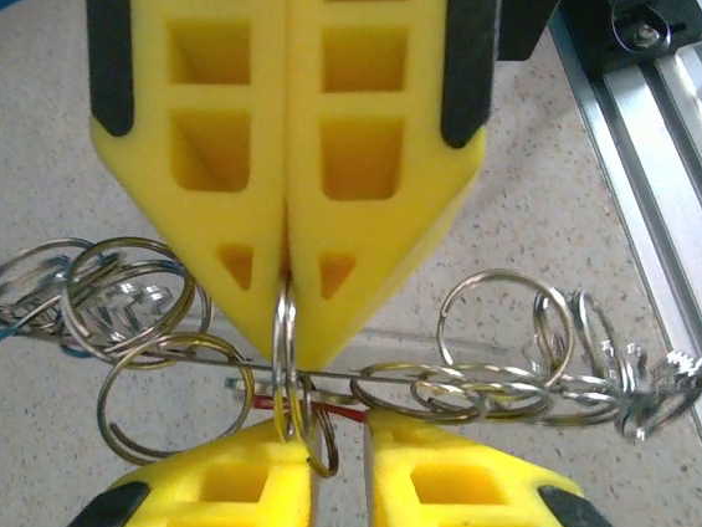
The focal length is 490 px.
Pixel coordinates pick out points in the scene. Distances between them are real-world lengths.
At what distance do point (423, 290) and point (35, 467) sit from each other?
1.048ft

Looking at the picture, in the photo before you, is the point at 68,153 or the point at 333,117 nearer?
the point at 333,117

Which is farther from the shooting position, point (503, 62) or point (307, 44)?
point (503, 62)

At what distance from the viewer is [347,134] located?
62mm

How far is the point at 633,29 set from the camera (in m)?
0.307

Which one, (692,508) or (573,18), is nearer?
(692,508)

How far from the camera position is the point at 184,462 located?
0.069m

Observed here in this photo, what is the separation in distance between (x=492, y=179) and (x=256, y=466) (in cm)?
28.1

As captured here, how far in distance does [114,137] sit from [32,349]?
0.418m

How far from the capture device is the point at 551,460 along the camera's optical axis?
0.849 feet

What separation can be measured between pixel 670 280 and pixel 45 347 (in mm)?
448

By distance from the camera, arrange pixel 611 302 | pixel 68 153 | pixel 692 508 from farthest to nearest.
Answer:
pixel 68 153, pixel 611 302, pixel 692 508

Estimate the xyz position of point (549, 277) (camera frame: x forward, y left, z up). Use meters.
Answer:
(0.287, -0.117, -0.008)

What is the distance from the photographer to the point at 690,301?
0.262 m

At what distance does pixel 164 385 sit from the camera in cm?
34.4

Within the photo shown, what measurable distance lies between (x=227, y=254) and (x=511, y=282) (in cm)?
25.7

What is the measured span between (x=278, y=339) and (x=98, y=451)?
35.5 centimetres

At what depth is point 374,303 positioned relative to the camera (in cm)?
6.8

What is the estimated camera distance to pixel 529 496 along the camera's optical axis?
62 millimetres

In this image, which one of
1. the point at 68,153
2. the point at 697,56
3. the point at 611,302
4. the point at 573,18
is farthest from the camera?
the point at 68,153

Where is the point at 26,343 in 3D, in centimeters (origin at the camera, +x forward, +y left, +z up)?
(39.7, 27.4, -6.8)

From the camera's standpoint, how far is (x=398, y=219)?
6.0 centimetres

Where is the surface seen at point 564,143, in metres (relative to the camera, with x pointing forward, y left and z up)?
(0.309, -0.136, 0.076)
